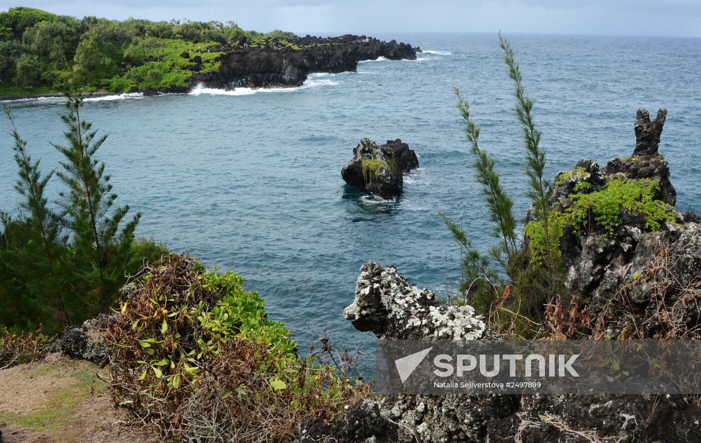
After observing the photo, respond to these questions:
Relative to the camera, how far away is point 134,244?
24.6 m

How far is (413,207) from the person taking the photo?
3606 cm

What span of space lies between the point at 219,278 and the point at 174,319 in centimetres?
104

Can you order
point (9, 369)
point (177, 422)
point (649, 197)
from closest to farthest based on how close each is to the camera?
point (177, 422)
point (9, 369)
point (649, 197)

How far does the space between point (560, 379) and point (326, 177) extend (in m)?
40.0

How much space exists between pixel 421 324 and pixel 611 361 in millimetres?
1949

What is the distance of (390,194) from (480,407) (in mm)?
33177

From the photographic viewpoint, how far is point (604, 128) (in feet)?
189

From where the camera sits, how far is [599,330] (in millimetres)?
5020

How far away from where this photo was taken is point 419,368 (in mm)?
5473

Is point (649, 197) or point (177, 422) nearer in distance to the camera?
point (177, 422)

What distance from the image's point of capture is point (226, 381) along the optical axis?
21.1 feet

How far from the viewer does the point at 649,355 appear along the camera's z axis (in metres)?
4.75

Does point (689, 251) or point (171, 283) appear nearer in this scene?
point (689, 251)

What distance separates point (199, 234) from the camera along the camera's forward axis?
3303 cm

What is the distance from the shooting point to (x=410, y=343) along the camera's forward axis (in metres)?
5.88

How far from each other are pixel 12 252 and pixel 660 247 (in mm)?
18581

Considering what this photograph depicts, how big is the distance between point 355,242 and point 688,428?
27.3 meters

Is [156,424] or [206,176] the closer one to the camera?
[156,424]

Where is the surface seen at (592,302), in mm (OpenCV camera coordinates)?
(2649, 887, 5922)

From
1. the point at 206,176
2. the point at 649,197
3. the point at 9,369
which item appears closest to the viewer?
the point at 9,369

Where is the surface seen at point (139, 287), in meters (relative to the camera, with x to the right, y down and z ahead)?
(-3.20, 1.00, 8.22)

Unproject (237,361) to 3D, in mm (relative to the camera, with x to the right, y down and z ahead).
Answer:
(-1395, 1723, 6676)
